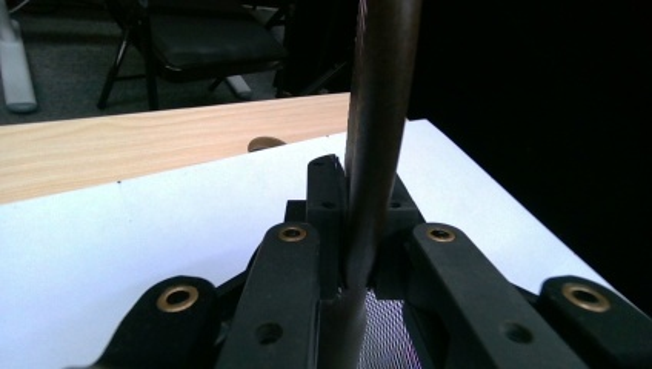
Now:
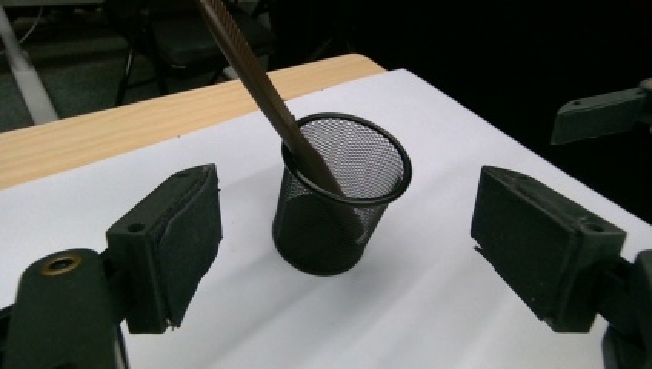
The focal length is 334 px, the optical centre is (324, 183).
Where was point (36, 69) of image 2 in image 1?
[23, 43]
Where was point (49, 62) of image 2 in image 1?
[42, 37]
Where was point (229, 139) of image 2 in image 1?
[192, 193]
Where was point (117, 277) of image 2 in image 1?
on the gripper
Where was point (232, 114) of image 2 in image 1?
[209, 151]
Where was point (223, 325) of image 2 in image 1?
out of view
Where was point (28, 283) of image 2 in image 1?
on the gripper
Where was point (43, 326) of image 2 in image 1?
on the gripper
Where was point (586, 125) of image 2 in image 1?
moved
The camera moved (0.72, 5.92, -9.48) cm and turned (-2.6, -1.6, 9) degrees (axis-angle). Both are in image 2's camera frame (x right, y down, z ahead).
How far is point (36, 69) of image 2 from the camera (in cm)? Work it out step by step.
Match in image 1: (23, 43)
Lens distortion: small
With the camera's turn undone = (23, 43) rotated by (2.6, 1.6, -9) degrees = (16, 77)
Disparity in x = 16 - 36 = -20 px
Pixels from centre = 16 - 324 = -308 px
Depth = (focal length · move right - pixels from centre · move ahead) / disparity = (334 · 0.72 - (-308) · (-9.48)) / (-20) = (240.48 - 2919.84) / (-20) = -2679.36 / (-20) = 134.0 cm
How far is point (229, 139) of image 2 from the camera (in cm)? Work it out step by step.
Match in image 1: (192, 193)
Lens distortion: small
With the camera's turn undone = (192, 193) rotated by (2.6, 1.6, -9) degrees = (205, 197)
Disparity in y = 197 - 139 = 58 px
Pixels from centre = 197 - 183 = 14 px
Depth = (focal length · move down - pixels from centre · move ahead) / disparity = (334 · 5.92 - 14 · (-9.48)) / 58 = (1977.28 - (-132.72)) / 58 = 2110 / 58 = 36.4 cm
